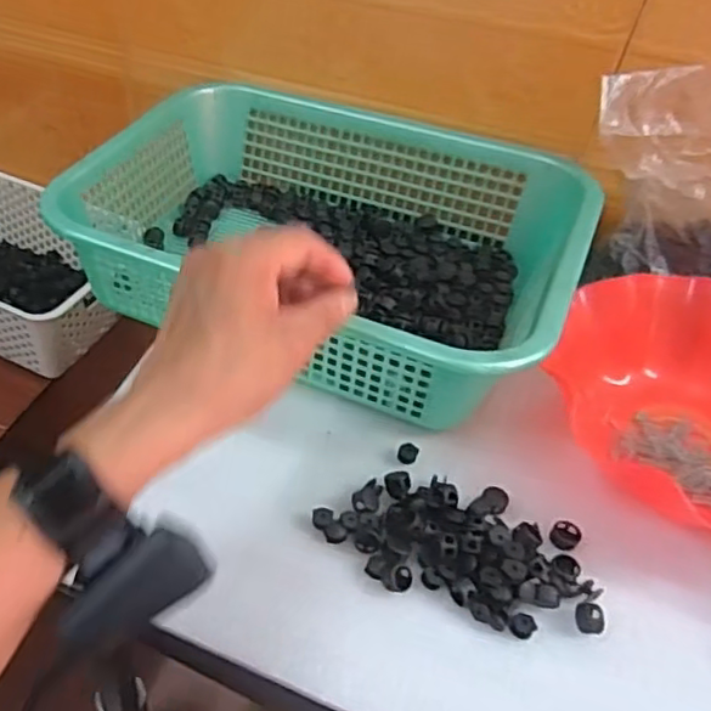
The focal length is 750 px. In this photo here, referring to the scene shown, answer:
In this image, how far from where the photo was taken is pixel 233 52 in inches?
29.11

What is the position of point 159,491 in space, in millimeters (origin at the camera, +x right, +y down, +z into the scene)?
(-122, 84, 441)

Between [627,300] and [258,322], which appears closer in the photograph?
[258,322]

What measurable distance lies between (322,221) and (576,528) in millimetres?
352

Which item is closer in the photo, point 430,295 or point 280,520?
point 280,520

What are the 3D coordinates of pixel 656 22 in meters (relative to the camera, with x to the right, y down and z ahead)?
(0.213, -0.246, 0.617)

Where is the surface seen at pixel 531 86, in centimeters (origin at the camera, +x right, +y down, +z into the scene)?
(13.7, -22.3, 67.2)

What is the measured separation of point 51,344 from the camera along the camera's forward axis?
784mm

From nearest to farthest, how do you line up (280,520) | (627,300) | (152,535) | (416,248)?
1. (152,535)
2. (280,520)
3. (627,300)
4. (416,248)

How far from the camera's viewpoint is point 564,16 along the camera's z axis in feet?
2.087

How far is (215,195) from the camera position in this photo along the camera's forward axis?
732mm

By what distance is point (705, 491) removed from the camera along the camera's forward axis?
0.557 meters

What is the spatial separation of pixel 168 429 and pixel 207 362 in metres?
0.035

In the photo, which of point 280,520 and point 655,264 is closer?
point 280,520

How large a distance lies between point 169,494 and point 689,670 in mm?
312

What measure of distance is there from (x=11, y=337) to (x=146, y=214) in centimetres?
24.7

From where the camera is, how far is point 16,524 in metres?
0.290

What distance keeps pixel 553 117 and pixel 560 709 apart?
46.2cm

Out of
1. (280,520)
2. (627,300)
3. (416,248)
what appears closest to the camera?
(280,520)

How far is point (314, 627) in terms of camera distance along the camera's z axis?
1.427 feet

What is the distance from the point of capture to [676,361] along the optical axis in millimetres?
632

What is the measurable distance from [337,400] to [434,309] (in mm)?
128

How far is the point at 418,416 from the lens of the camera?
543mm
